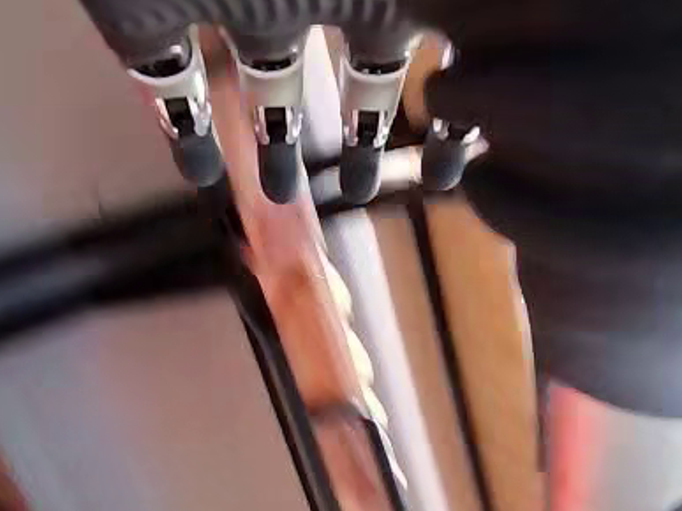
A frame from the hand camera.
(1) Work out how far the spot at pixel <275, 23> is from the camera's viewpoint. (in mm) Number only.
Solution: 84
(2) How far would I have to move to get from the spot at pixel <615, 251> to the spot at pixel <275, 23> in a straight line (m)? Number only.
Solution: 0.058
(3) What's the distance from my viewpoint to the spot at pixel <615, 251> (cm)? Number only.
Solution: 6.2
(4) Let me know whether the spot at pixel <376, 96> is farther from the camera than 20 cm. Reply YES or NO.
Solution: NO
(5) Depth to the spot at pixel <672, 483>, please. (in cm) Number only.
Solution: 7.5
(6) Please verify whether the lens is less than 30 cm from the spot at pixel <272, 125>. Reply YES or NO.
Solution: YES
